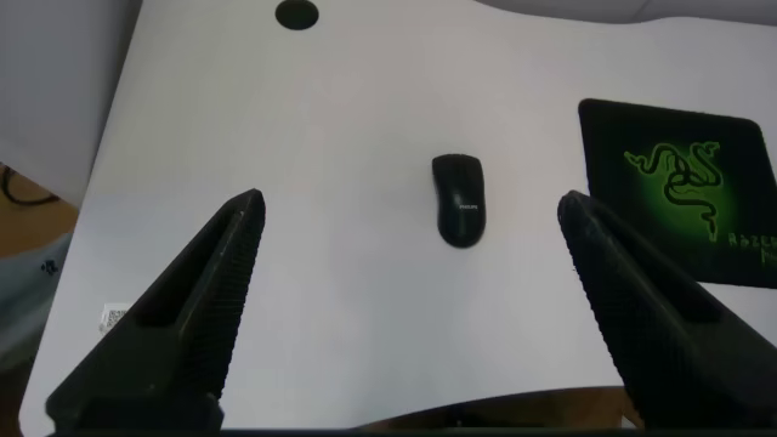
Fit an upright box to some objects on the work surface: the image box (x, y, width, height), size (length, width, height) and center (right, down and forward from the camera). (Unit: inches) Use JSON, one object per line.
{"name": "black computer mouse", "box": [432, 154, 54, 94], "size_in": [4.1, 2.1, 1.4], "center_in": [3.1, -0.8, 17.6]}

